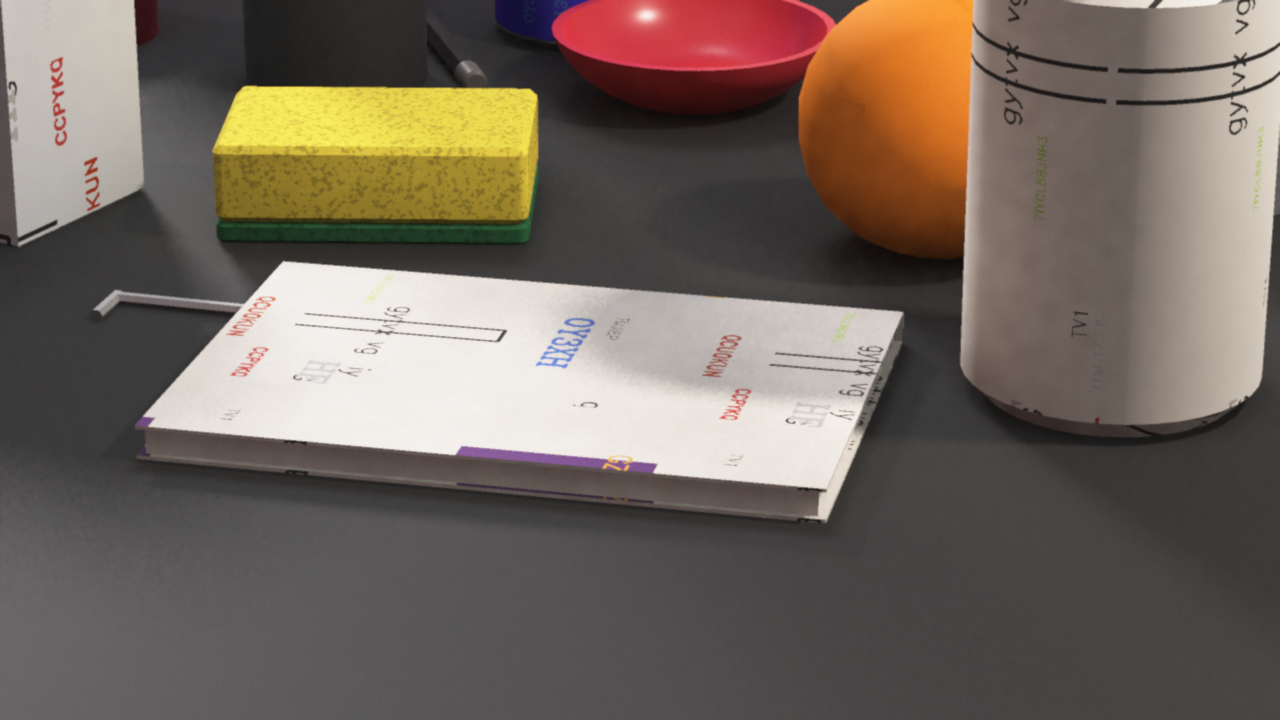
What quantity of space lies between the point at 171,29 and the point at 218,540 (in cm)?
41.9

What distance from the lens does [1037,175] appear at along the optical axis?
0.879m

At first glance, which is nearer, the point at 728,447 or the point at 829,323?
the point at 728,447

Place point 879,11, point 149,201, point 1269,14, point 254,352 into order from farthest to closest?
1. point 149,201
2. point 879,11
3. point 254,352
4. point 1269,14

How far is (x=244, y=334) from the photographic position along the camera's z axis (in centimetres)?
94.3

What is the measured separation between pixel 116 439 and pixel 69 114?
0.168 metres

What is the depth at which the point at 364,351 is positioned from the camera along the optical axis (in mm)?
932

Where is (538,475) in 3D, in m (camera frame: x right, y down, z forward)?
(-0.025, 0.028, 0.869)

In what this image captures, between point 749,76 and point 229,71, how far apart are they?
18.4cm

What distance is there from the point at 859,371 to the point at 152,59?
370 mm

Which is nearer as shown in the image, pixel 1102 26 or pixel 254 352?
pixel 1102 26

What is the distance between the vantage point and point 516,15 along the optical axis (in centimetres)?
120.6

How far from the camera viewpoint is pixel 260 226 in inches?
40.61

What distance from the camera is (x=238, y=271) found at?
3.322 ft

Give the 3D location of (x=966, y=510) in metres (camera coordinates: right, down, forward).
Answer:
(0.079, 0.036, 0.862)

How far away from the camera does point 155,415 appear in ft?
2.929

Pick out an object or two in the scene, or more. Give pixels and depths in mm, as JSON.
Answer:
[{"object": "bowl", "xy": [692, 45], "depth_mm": 1188}, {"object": "sponge", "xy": [377, 166], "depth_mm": 1023}]

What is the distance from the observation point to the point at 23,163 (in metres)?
1.024
